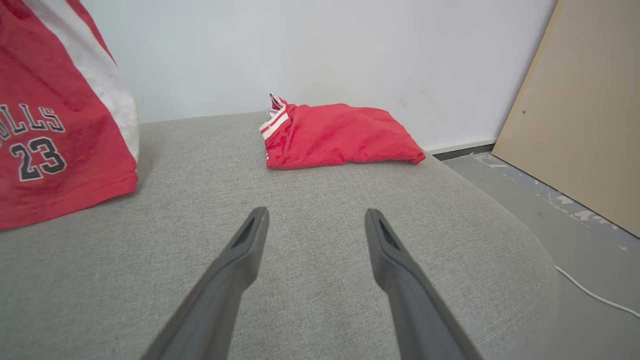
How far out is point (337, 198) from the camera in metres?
0.251

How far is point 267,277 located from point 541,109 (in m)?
1.159

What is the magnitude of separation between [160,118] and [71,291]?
21.08 inches

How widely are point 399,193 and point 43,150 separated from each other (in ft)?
1.075

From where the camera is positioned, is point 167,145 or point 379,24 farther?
point 379,24

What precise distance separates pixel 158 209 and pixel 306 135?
17.6cm

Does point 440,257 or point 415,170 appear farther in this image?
point 415,170

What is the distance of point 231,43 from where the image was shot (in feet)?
1.797

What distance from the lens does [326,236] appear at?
0.215m

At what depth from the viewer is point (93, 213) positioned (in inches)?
8.43

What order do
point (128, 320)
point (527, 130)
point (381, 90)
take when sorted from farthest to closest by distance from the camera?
point (527, 130)
point (381, 90)
point (128, 320)

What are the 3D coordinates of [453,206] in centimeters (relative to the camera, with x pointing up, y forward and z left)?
(-0.8, 26.0, -14.8)

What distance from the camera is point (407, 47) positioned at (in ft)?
2.246

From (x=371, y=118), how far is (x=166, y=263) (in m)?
0.311

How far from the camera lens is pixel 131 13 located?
0.462 metres

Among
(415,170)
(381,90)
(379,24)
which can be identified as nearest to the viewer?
(415,170)

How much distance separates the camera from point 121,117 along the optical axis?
0.229 m

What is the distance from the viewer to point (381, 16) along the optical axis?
2.020 ft

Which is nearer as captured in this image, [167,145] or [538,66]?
[167,145]

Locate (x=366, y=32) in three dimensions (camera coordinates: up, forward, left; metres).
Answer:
(0.438, 0.626, -0.130)

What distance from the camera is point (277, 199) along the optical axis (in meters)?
0.244

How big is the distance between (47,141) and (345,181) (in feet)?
0.884

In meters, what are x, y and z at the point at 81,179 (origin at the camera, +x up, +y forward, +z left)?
(0.018, 0.214, 0.214)
